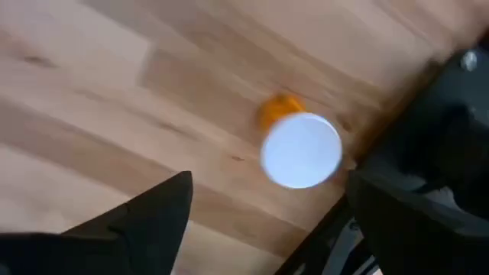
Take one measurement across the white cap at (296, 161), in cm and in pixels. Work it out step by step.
Real size ≈ 4.7 cm
Edges: (284, 186), (319, 116)
Size in pixels = sqrt((319 - 284)^2 + (186 - 116)^2) = 78 px
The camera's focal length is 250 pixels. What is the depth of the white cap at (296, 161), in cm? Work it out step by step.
Depth = focal length * real size / size in pixels = 250 * 4.7 / 78 = 15.1 cm
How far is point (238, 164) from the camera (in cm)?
21.4
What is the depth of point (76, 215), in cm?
22.8
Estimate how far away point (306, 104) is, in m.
0.196
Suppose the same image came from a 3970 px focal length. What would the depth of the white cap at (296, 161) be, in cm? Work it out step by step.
Depth = focal length * real size / size in pixels = 3970 * 4.7 / 78 = 239.2 cm
